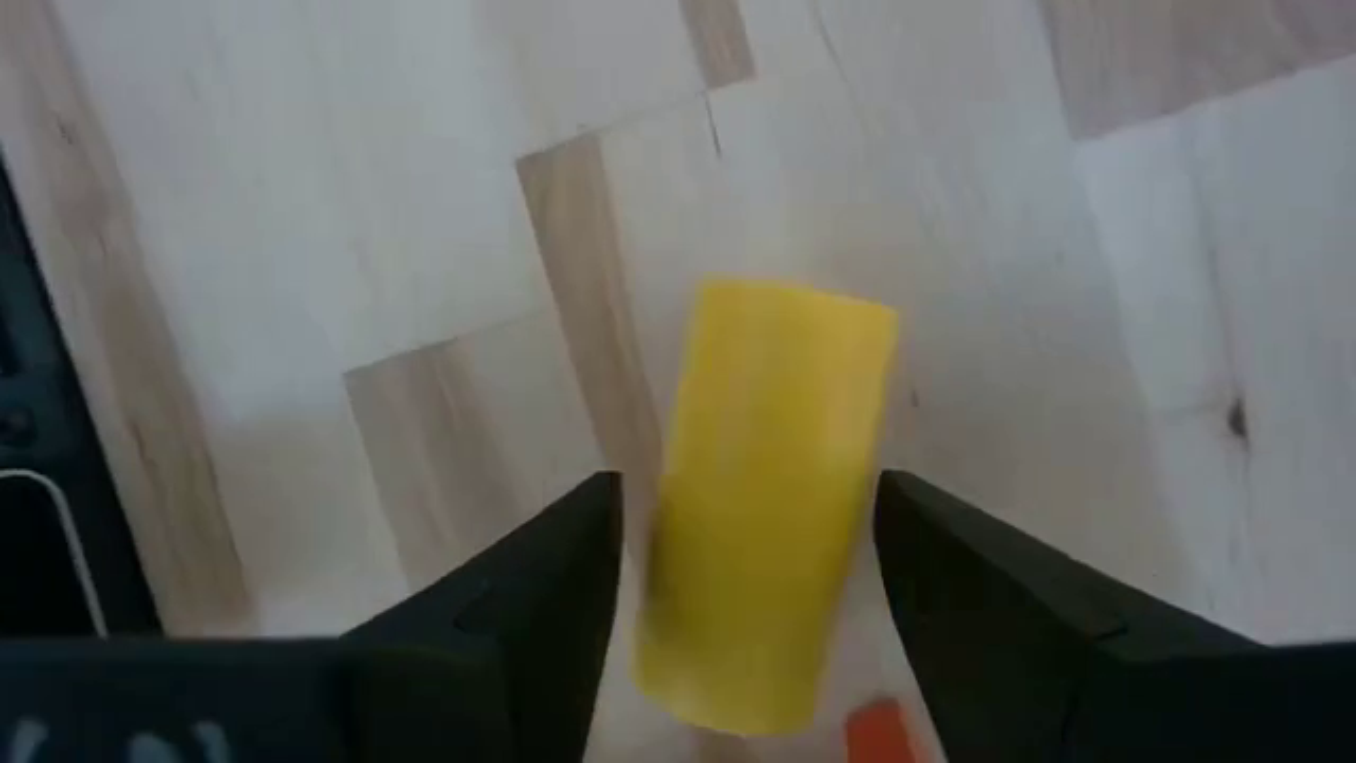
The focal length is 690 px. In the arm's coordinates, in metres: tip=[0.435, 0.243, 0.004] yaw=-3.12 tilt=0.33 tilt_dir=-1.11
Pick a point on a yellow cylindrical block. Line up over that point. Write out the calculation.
Yellow cylindrical block: pixel (770, 465)
Where the gripper would land: (754, 502)
Offset right in the image ≈ 0.003 m
Offset up in the image ≈ 0.011 m
Image right, in the arm's axes = (cos(yaw), sin(yaw)) = (cos(-3.12), sin(-3.12)) = (-1.000, -0.022)
Image up, in the arm's axes = (-sin(yaw), cos(yaw)) = (0.022, -1.000)
Move = offset right · image right + offset up · image up = 0.003 · (-1.000, -0.022) + 0.011 · (0.022, -1.000) = (-0.003, -0.011) m
New position = tip + move = (0.435, 0.243) + (-0.003, -0.011) = (0.432, 0.232) m
Length of the move = √((-0.003)² + (-0.011)²) = 0.011 m
Lined up to begin with (within 0.02 m)? 0.011 < 0.02, so yes
